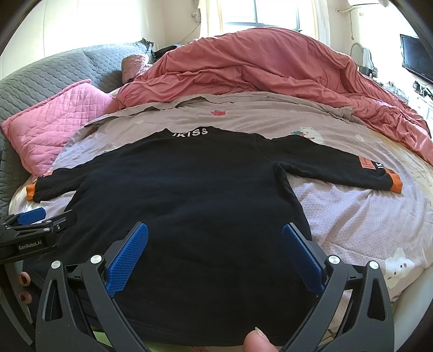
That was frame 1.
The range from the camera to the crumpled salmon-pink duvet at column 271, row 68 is 23 in.
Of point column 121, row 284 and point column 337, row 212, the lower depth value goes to point column 121, row 284.
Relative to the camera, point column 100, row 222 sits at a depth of 8 in.
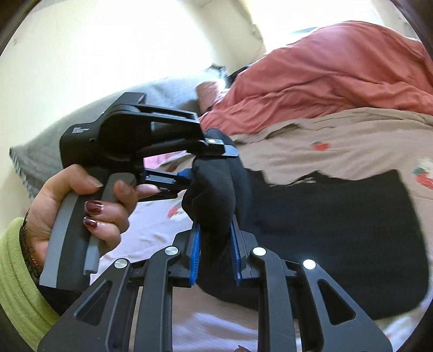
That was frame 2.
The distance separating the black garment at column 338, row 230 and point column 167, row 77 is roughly 60 in.
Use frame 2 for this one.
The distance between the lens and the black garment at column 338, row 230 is 6 in.
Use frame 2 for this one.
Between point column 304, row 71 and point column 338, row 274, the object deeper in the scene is point column 304, row 71.
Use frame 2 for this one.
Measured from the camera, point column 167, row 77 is 48 in away.
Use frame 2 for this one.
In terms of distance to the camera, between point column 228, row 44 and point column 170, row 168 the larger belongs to point column 228, row 44.
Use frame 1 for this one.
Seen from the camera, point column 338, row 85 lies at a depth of 23 in.
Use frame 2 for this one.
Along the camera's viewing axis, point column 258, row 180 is 14 in out.
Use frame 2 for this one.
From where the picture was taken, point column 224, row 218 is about 4 in away.
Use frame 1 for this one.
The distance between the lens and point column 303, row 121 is 18 in.
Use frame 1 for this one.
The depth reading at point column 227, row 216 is 8 in.
